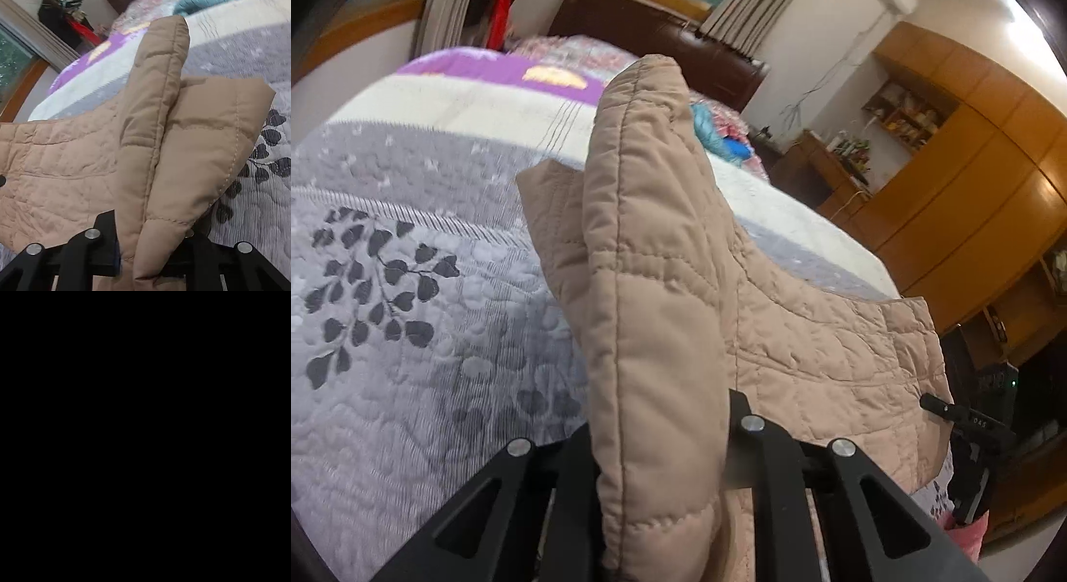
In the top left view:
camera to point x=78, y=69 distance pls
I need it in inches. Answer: approx. 40 inches
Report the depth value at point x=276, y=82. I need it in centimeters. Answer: approx. 20 centimeters
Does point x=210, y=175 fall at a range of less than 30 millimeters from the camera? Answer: no
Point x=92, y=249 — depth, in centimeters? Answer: approx. 7 centimeters
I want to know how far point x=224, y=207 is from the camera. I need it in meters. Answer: approx. 0.17 meters
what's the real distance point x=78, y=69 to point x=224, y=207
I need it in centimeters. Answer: approx. 110 centimeters
